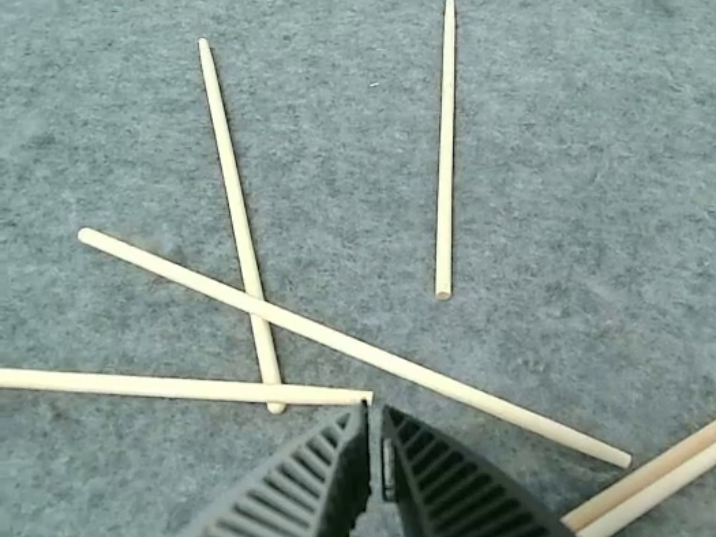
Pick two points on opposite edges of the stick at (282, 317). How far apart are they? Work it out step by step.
True span: about 20.1 cm
Edge pixels: (79, 233), (629, 462)
Span in pixels = sqrt((629 - 79)^2 + (462 - 233)^2) = 596 px
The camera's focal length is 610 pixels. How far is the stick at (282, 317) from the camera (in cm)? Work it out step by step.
Depth = focal length * true span / span in pixels = 610 * 20.1 / 596 = 20.6 cm
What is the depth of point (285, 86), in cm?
27.1
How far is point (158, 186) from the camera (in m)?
0.234
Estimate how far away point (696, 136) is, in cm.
27.9
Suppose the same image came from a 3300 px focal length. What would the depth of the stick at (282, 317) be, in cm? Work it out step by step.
Depth = focal length * true span / span in pixels = 3300 * 20.1 / 596 = 111.3 cm
